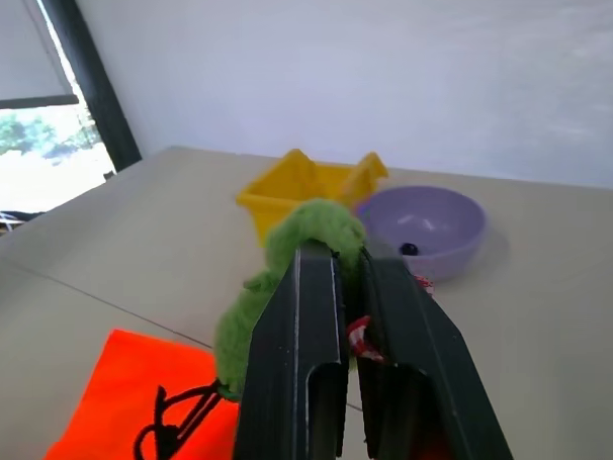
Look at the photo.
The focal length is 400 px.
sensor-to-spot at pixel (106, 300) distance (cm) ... 48
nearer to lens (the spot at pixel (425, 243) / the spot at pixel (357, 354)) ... spot at pixel (357, 354)
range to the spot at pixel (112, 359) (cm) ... 33
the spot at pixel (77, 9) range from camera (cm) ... 102
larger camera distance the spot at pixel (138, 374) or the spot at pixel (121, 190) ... spot at pixel (121, 190)
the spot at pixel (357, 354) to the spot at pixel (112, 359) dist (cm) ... 32
